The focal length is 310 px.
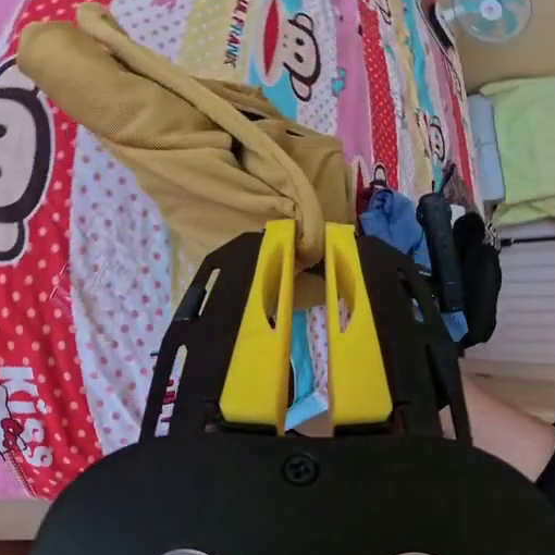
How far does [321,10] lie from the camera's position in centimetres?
52.1

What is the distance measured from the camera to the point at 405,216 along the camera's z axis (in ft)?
1.86

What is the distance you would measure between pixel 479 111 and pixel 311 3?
202.1 centimetres

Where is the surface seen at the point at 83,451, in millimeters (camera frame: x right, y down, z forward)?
(-216, 196, 278)

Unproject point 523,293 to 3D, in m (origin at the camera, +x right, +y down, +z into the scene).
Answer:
(2.097, 0.212, 2.109)

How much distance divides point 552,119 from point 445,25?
1.25 m

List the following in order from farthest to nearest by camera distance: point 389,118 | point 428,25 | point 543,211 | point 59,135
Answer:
point 543,211 > point 428,25 > point 389,118 > point 59,135

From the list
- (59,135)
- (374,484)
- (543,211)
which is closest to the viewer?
(374,484)

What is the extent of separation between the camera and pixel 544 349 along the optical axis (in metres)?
2.01

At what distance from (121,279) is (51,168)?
0.14 metres

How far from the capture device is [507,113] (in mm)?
1621

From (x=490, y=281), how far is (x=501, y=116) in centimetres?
180.3

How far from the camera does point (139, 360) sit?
12.97 inches

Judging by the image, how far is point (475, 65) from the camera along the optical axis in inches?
60.17

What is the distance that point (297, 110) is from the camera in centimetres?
49.8

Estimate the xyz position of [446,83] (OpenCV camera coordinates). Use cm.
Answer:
(71.4, -81.5, 100.1)

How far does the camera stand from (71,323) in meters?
0.28

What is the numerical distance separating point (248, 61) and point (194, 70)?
108mm

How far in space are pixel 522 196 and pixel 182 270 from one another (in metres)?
2.30

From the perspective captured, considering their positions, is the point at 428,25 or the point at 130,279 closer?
the point at 130,279

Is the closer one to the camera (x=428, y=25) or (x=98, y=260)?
(x=98, y=260)

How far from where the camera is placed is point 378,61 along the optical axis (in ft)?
2.16

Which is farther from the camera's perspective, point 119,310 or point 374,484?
point 119,310
